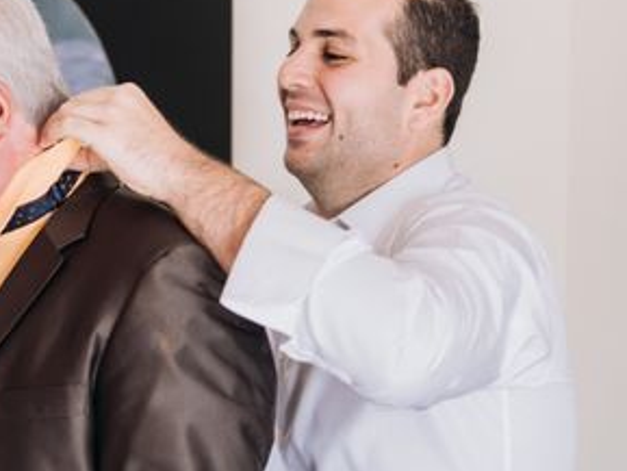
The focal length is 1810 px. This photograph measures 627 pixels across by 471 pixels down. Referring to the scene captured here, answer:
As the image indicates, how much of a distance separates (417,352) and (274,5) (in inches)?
70.0

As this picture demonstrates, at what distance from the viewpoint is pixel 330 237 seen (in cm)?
172

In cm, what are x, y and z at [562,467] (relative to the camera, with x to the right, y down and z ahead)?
(29, 27, 209)

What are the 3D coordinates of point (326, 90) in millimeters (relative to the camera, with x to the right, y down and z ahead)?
(15, -172, 2160)

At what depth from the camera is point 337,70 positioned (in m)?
2.16

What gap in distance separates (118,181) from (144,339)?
0.82 feet

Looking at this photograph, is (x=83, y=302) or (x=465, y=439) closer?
(x=83, y=302)

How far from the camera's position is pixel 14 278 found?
173 centimetres

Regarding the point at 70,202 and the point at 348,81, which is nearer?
the point at 70,202

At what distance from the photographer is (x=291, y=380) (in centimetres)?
212

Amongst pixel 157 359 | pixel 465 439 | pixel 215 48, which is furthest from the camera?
pixel 215 48

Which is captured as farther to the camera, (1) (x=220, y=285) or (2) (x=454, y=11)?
(2) (x=454, y=11)

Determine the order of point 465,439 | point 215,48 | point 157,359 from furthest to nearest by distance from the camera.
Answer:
point 215,48 → point 465,439 → point 157,359

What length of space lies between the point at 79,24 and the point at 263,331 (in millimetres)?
1430

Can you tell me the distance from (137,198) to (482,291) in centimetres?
36

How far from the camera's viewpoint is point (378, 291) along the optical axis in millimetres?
1700

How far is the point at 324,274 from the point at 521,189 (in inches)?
82.0

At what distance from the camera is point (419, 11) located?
7.18ft

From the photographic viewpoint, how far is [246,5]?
3.36m

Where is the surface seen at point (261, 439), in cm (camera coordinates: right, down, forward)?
(-5, 19, 170)

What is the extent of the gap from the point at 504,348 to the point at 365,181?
0.37 m

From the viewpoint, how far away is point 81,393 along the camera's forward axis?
1.65 metres

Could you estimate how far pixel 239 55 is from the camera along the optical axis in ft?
11.0
